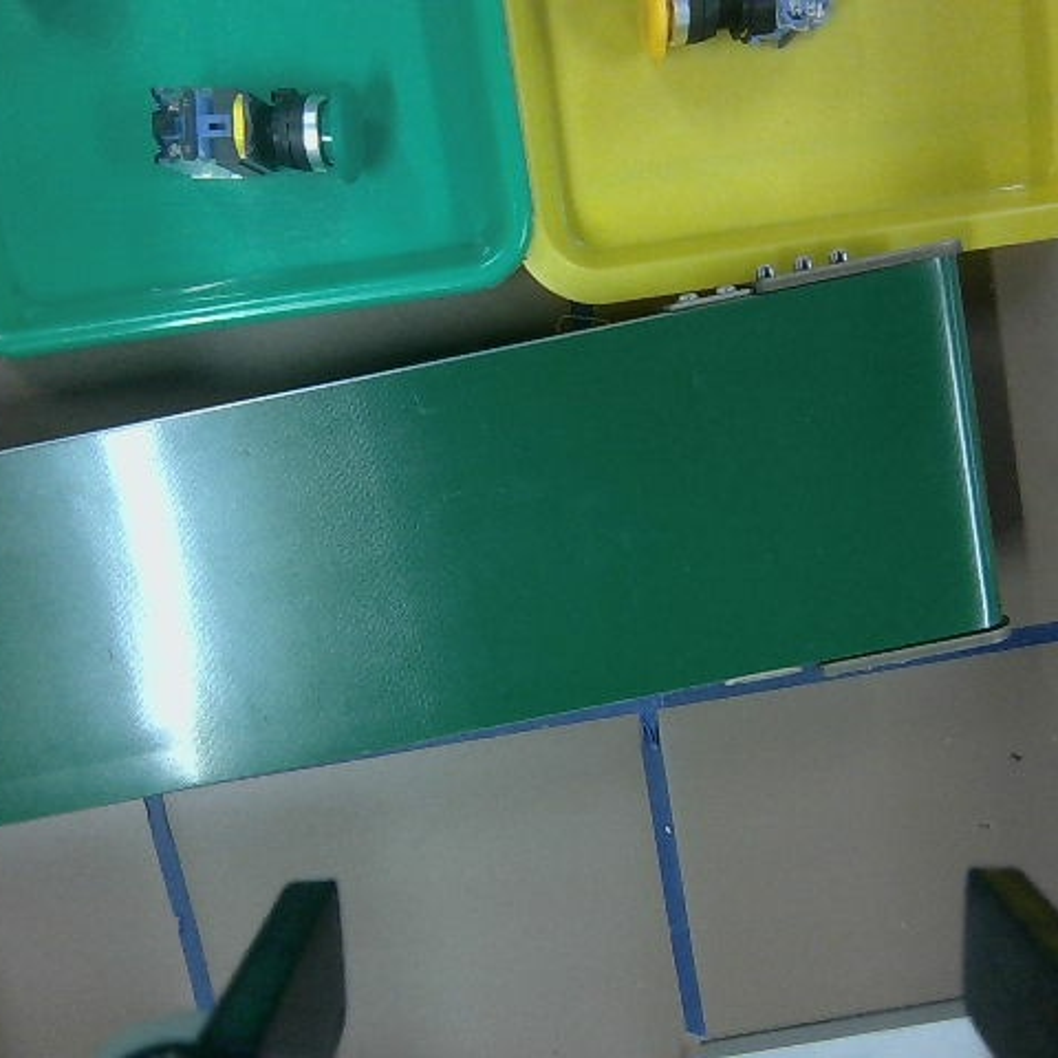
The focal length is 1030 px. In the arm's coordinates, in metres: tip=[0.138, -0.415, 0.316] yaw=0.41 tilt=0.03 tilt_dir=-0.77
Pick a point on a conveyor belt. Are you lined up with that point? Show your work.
Conveyor belt: at (148, 598)
Where the gripper would land: (596, 589)
Gap right in the picture: about -0.178 m
Gap up in the picture: about 0.001 m
Picture right, in the arm's axes = (cos(yaw), sin(yaw)) = (cos(0.41), sin(0.41)) = (0.917, 0.399)
Picture up, in the arm's axes = (-sin(yaw), cos(yaw)) = (-0.399, 0.917)
Move = gap right * picture right + gap up * picture up = -0.178 * (0.917, 0.399) + 0.001 * (-0.399, 0.917) = (-0.164, -0.070) m
Goal = tip + move = (0.138, -0.415) + (-0.164, -0.070) = (-0.026, -0.485) m
Length of the move = sqrt((-0.164)^2 + (-0.070)^2) = 0.178 m
Lined up (within 0.02 m)? 0.178 >= 0.02, so no
